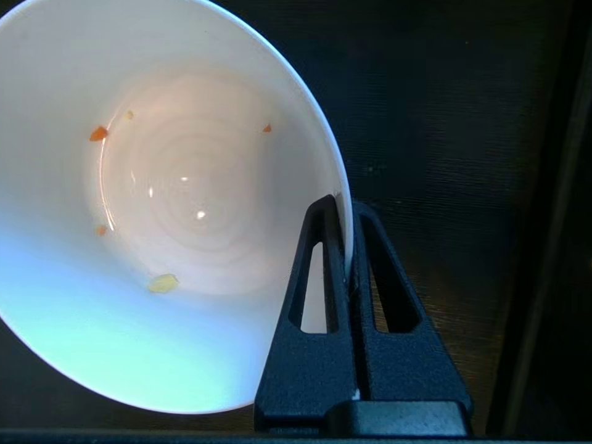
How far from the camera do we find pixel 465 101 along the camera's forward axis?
13.3 centimetres

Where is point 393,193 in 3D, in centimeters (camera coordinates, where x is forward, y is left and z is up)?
(14.7, -3.6, 1.1)

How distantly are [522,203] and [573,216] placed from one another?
0.060 ft

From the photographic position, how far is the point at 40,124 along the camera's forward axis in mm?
131

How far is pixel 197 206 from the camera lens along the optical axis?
158 mm

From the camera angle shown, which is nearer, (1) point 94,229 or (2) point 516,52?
(2) point 516,52

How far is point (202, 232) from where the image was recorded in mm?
160

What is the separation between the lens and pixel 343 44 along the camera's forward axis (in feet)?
0.453

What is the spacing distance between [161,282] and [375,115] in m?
0.105

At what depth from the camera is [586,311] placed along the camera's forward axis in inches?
5.60

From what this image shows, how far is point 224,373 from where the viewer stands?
0.444 feet

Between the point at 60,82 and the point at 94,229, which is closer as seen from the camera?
the point at 60,82

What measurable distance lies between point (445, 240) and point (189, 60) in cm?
11.0

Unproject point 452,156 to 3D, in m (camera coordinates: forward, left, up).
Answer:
(0.139, -0.055, 0.023)

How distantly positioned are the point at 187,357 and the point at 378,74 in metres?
0.120

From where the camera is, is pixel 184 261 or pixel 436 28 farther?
pixel 184 261

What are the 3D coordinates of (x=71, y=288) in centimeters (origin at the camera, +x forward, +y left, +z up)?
(14.2, 7.9, -2.4)

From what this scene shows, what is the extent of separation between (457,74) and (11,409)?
0.863ft

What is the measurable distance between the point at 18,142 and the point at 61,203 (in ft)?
0.085

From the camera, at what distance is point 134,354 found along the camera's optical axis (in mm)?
138

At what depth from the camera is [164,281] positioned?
0.528 ft
